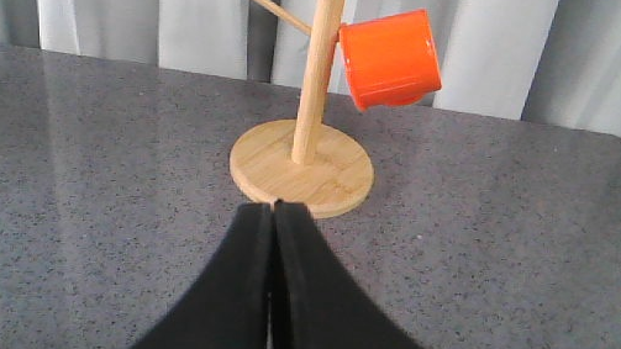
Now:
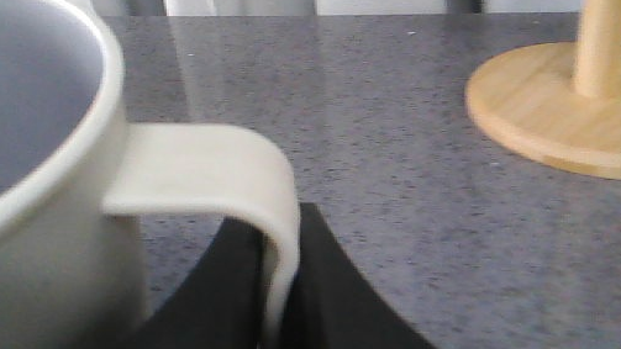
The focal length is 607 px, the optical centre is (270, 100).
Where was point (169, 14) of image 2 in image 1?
[42, 47]
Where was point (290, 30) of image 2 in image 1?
[134, 78]
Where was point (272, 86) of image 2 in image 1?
[109, 127]
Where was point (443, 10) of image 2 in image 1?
[244, 76]
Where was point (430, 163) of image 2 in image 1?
[193, 196]
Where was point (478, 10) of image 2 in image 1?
[268, 77]
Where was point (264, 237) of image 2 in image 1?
moved
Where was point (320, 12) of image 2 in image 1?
[159, 64]
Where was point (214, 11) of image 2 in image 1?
[78, 50]
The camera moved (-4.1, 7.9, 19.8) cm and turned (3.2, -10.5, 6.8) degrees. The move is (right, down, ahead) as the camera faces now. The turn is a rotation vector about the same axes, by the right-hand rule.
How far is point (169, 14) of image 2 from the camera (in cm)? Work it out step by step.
Same point in image 1: (42, 47)
Lens distortion: small
Without the rotation = (42, 47) rotated by (-3.2, 10.5, -6.8) degrees = (160, 102)
Disparity in y = 102 − 14 = 88 px
Pixels from centre = 102 − 100 = 2 px
Depth = (focal length × move down − pixels from centre × move ahead) / disparity = (607 × 7.9 − 2 × 19.8) / 88 = (4795.3 − 39.6) / 88 = 4755.7 / 88 = 54.0 cm
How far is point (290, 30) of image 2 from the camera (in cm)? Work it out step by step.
Same point in image 1: (134, 78)
Lens distortion: small
Without the rotation = (134, 78) rotated by (-3.2, 10.5, -6.8) degrees = (248, 121)
Disparity in y = 121 − 30 = 91 px
Pixels from centre = 121 − 100 = 21 px
Depth = (focal length × move down − pixels from centre × move ahead) / disparity = (607 × 7.9 − 21 × 19.8) / 91 = (4795.3 − 415.8) / 91 = 4379.5 / 91 = 48.1 cm
